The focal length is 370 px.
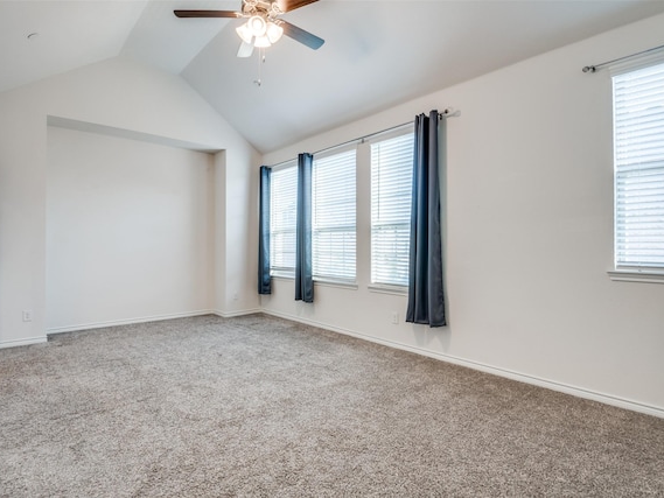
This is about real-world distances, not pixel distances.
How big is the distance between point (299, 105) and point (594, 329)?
3900 millimetres

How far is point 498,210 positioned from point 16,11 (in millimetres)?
4160

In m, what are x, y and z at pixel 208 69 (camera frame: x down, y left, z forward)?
(-2.37, 1.64, 4.85)

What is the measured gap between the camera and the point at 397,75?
3731 mm

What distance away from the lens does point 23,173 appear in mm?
4060

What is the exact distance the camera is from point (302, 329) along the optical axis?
4.98m

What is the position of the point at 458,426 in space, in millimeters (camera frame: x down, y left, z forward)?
(1105, -783, 2338)

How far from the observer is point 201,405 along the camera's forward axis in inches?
103

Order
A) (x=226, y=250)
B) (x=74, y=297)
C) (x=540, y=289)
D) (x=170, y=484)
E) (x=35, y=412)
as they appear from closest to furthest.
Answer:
(x=170, y=484), (x=35, y=412), (x=540, y=289), (x=74, y=297), (x=226, y=250)

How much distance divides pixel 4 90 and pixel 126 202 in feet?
5.88

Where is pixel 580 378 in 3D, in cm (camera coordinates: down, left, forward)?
(97, -186, 285)

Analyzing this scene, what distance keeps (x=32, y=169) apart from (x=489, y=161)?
487 cm

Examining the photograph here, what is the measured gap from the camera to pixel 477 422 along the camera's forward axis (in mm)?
2395

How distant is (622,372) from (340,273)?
297cm

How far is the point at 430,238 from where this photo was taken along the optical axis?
3.63 m

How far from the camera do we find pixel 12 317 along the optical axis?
158 inches

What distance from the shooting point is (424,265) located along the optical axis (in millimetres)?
3690

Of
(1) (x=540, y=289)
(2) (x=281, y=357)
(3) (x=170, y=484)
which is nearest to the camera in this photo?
(3) (x=170, y=484)

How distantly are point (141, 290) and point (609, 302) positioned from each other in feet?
18.0

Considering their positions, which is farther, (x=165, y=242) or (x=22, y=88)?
(x=165, y=242)

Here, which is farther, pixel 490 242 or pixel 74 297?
pixel 74 297

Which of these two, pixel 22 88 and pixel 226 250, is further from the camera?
pixel 226 250

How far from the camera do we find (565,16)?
8.92 feet
